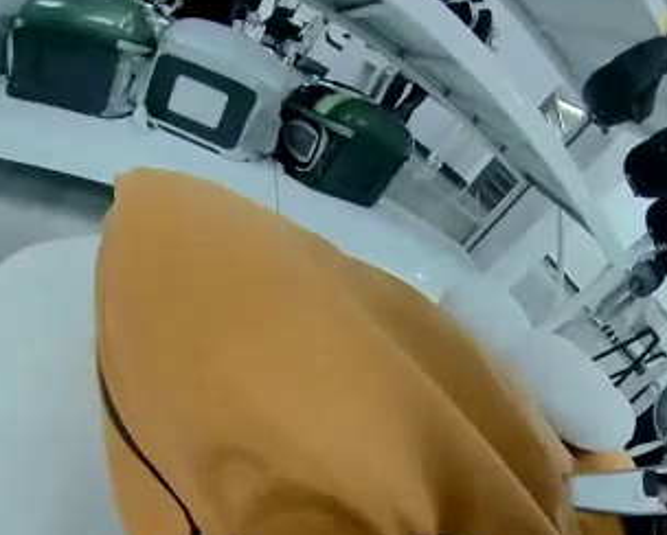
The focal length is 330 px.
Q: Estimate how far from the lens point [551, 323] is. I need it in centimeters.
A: Approximately 103.2 cm.
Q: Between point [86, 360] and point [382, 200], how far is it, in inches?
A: Approximately 45.4 in.
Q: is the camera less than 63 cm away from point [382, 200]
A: No.
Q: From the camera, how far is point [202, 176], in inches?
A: Approximately 25.8 in.
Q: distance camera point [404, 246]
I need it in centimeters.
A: Approximately 97.2 cm.
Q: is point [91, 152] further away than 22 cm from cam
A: Yes.
